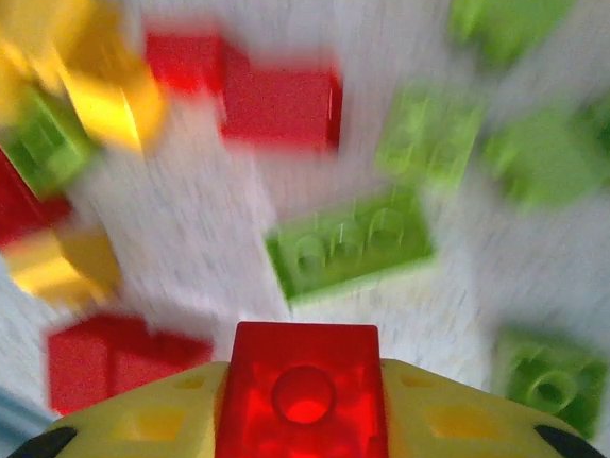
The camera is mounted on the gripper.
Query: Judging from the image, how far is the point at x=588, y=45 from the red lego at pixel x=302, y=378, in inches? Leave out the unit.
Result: 6.2
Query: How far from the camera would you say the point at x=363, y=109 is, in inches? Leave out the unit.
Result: 6.7
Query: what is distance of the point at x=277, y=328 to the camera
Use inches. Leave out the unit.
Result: 3.4
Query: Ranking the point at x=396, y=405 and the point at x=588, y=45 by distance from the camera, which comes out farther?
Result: point at x=588, y=45
